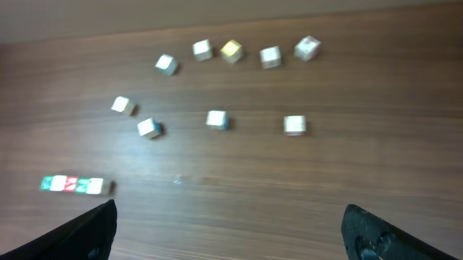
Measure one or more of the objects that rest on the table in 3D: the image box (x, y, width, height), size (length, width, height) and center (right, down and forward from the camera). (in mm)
- white cube: [284, 116, 22, 20], [36, 32, 30], [119, -6, 447] mm
- white cube: [206, 110, 23, 20], [38, 33, 32], [-27, -17, 477] mm
- white cube: [294, 36, 26, 25], [47, 37, 30], [161, -170, 491] mm
- white cube: [260, 46, 21, 23], [45, 42, 30], [84, -157, 501] mm
- white cube: [137, 118, 25, 21], [42, 34, 31], [-172, -1, 499] mm
- white cube: [221, 40, 23, 24], [41, 34, 31], [2, -169, 519] mm
- white cube: [111, 96, 24, 20], [38, 34, 31], [-242, -52, 529] mm
- white cube: [192, 40, 21, 21], [41, 33, 30], [-63, -179, 535] mm
- white cube: [156, 54, 22, 22], [39, 34, 30], [-148, -147, 541] mm

